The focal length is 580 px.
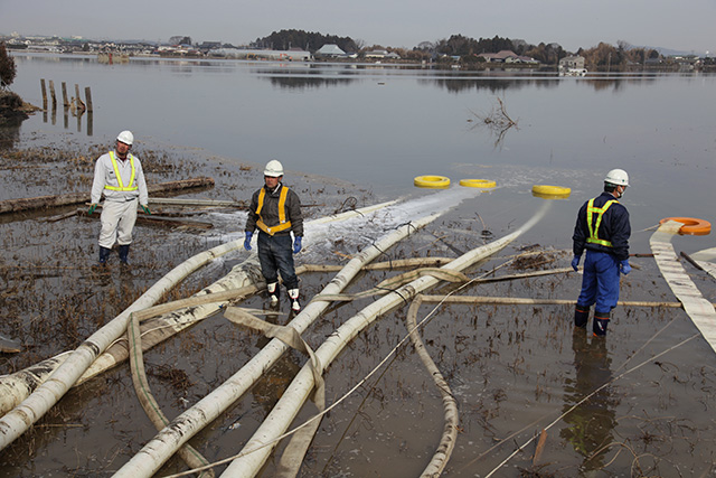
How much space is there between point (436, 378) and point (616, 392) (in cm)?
195

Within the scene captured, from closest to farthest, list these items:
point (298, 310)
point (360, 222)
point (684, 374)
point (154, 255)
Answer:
1. point (684, 374)
2. point (298, 310)
3. point (154, 255)
4. point (360, 222)

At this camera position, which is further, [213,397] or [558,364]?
[558,364]

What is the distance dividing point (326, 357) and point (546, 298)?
401 cm

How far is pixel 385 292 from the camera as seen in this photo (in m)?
8.44

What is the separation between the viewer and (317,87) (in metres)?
60.5

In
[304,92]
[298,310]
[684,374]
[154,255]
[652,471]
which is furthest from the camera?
[304,92]

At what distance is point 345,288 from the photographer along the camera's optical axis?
29.3 feet

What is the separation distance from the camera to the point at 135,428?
527 cm

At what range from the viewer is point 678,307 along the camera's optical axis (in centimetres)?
831

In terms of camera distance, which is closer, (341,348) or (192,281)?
(341,348)

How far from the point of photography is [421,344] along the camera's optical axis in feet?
22.7

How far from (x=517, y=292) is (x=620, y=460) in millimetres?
4003

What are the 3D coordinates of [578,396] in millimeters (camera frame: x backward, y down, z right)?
(-6113, 1674, 2344)

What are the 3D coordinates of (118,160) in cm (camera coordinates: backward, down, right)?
(-870, -118, -363)

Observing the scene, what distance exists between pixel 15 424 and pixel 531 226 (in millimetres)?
10658

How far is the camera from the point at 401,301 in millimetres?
8242

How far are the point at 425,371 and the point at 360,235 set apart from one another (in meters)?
5.38

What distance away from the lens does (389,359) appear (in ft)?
22.1

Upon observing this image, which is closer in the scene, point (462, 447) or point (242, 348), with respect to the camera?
point (462, 447)

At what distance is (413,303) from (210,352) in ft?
9.26

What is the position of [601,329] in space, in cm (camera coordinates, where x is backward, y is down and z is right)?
(-729, 115, 308)

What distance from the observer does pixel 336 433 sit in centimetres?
532
